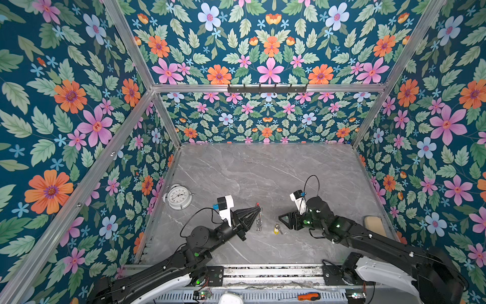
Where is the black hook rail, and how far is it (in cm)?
(244, 89), 94.0 cm
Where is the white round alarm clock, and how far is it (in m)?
(178, 196), 0.945 m
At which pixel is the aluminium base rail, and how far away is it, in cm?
(300, 274), 76.6 cm
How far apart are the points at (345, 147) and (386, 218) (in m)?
0.471
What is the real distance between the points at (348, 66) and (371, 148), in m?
0.501
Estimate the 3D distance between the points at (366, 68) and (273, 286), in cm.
106.1
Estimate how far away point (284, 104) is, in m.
1.047
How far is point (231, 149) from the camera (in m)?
1.207
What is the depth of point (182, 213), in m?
0.932
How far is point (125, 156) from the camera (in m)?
0.799
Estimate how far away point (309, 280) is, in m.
0.746
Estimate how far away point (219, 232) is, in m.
0.587
